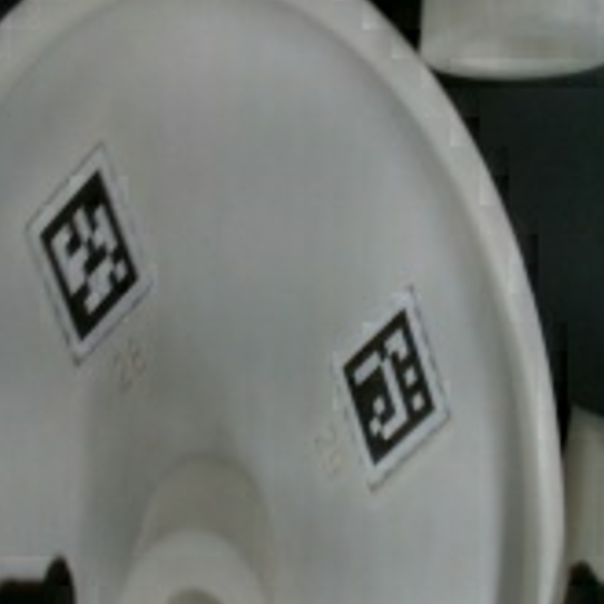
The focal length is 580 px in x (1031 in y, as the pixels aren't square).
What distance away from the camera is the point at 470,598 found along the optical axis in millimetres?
184

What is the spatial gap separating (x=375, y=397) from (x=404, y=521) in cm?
2.5

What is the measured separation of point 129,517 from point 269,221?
68 mm

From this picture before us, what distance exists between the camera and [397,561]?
182 mm

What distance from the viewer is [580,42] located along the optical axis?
127 mm

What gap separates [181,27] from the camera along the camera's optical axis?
0.518 ft

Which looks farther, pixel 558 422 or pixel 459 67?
pixel 558 422

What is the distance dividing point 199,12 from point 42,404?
0.080m

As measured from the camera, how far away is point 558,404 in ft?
0.591

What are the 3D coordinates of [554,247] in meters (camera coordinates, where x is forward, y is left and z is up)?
(0.174, -0.074, 0.009)

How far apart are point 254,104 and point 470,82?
6.1cm

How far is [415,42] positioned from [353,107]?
0.067ft

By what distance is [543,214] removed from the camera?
0.564 ft

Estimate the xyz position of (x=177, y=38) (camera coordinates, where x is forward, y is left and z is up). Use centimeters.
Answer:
(15.8, 3.4, 4.1)

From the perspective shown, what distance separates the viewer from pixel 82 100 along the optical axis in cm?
15.9

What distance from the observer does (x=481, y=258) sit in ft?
0.557

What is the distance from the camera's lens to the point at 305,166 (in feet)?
0.541

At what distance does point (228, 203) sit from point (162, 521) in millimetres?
53

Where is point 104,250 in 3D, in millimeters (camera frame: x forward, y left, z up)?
(165, 57, 8)
